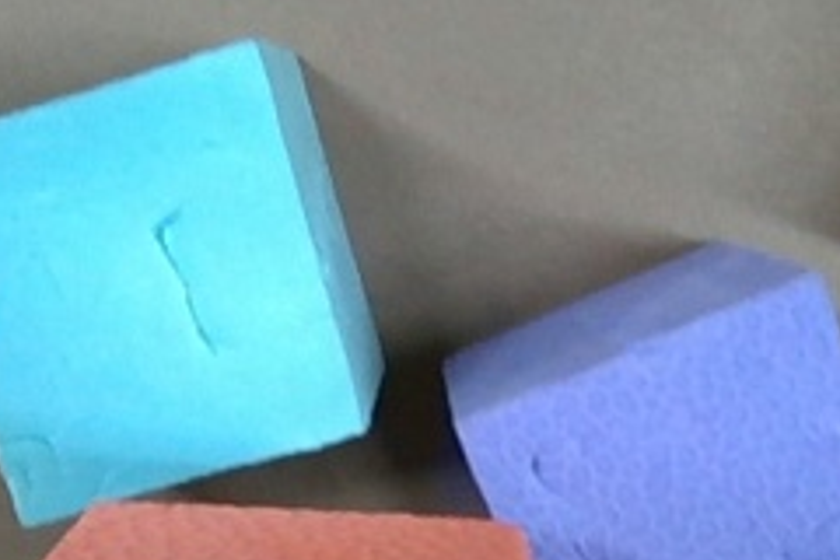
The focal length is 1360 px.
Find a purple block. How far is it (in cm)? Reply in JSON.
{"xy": [677, 439], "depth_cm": 20.5}
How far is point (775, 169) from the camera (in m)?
0.25
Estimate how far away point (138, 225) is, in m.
0.20
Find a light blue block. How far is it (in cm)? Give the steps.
Location: (148, 285)
Opposite edges: (89, 93), (209, 470)
Apparent span = sqrt((209 - 89)^2 + (470 - 93)^2) = 396 px
Physical span ≈ 5.9 cm
Distance = focal length * physical span / apparent span = 1360 * 5.9 / 396 = 20.3 cm
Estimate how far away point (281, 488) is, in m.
0.28
